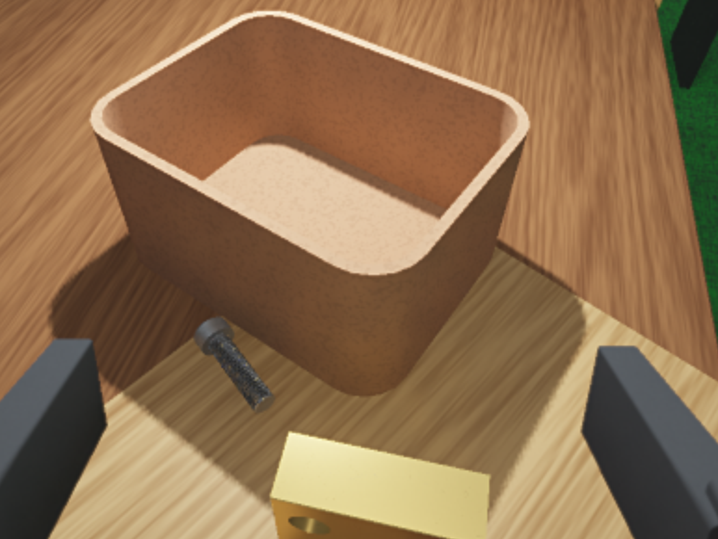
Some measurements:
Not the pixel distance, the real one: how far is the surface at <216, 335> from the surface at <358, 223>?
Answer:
15 centimetres
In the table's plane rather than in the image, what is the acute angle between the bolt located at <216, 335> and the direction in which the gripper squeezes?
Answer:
52 degrees
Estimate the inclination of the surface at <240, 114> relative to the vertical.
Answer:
0 degrees
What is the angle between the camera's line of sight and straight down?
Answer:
40 degrees
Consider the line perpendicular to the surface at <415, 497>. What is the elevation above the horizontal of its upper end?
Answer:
90 degrees
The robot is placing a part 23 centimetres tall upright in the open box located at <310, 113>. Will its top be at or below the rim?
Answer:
No
